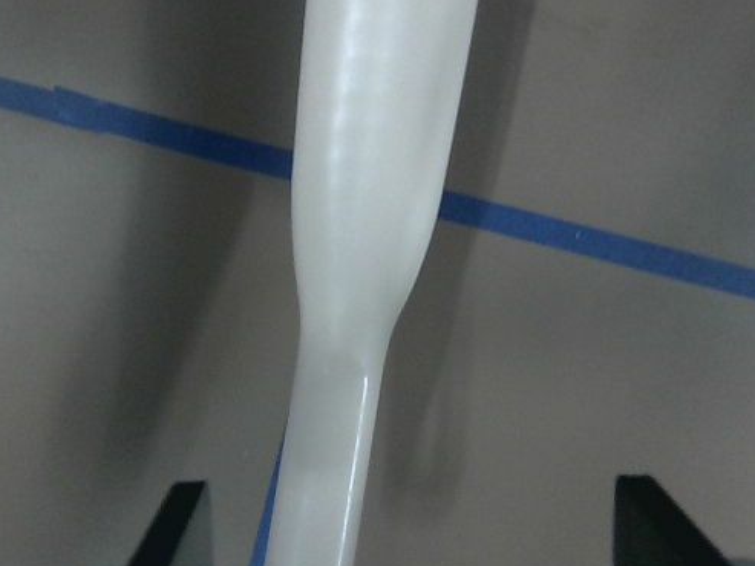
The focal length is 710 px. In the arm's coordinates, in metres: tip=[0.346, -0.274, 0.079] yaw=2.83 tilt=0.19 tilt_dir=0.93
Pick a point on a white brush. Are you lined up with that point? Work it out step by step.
White brush: pixel (379, 106)
Where the gripper would land: (410, 343)
Offset right in the picture ≈ -0.008 m
Offset up in the picture ≈ 0.086 m
Picture right, in the arm's axes = (cos(yaw), sin(yaw)) = (cos(2.83), sin(2.83)) = (-0.952, 0.307)
Picture up, in the arm's axes = (-sin(yaw), cos(yaw)) = (-0.307, -0.952)
Move = offset right · picture right + offset up · picture up = -0.008 · (-0.952, 0.307) + 0.086 · (-0.307, -0.952) = (-0.019, -0.084) m
Goal = tip + move = (0.346, -0.274) + (-0.019, -0.084) = (0.327, -0.358) m
Distance to move = √((-0.019)² + (-0.084)²) = 0.086 m
Lined up (within 0.02 m)? 0.086 ≥ 0.02, so no
